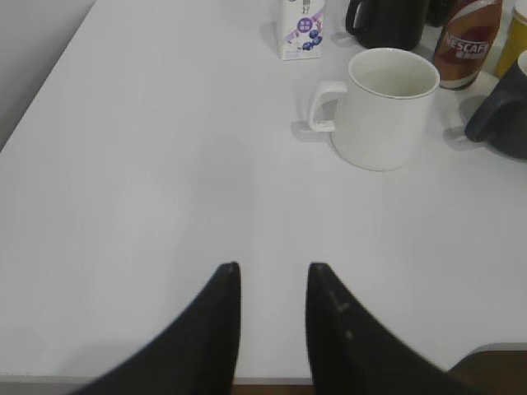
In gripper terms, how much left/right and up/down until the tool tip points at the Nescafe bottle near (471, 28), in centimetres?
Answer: 22 cm right, 7 cm up.
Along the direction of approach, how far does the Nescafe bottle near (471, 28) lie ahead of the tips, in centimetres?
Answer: About 37 cm.
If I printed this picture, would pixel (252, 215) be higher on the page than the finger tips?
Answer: Yes.
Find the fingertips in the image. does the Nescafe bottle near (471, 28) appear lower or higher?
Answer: Higher.
